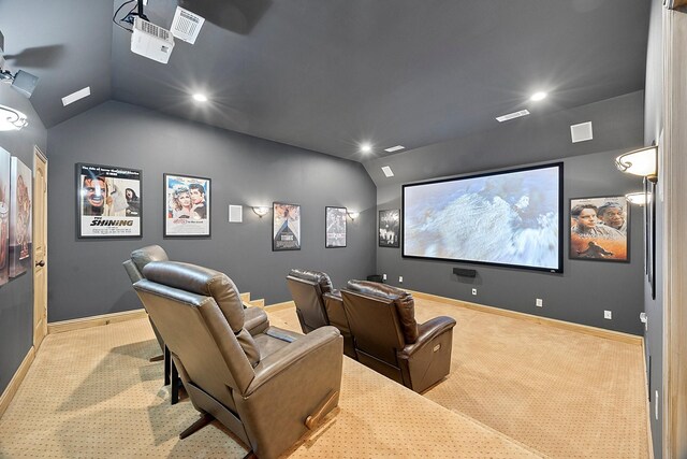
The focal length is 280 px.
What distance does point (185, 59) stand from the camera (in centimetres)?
266

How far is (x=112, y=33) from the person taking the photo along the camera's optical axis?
7.70 ft

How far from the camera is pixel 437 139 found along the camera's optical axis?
499 centimetres

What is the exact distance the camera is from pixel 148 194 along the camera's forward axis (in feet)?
12.9

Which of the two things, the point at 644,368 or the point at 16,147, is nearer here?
the point at 16,147

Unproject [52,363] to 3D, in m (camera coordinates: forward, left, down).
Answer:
(2.58, 2.66, 1.23)

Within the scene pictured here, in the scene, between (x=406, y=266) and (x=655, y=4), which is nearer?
(x=655, y=4)

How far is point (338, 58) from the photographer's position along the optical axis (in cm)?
264

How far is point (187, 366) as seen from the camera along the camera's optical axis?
1610 mm

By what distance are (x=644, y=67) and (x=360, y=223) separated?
495 cm

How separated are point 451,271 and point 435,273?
1.16 ft

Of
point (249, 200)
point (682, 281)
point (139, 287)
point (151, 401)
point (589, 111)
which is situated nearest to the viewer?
point (682, 281)

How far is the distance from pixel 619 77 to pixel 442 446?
3.87 meters

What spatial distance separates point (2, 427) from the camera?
1.75 meters

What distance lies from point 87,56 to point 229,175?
235cm

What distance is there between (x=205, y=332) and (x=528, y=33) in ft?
10.0

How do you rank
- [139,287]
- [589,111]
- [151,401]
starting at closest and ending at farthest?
[139,287] < [151,401] < [589,111]

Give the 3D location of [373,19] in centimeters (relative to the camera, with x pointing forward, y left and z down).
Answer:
(214, -22, -158)

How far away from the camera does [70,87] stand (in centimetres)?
274

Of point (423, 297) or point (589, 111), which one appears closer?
point (589, 111)

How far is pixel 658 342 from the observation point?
1.52m

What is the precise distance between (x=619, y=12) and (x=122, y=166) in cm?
523

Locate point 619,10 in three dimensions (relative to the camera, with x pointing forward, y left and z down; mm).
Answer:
(2014, -1968, -1559)
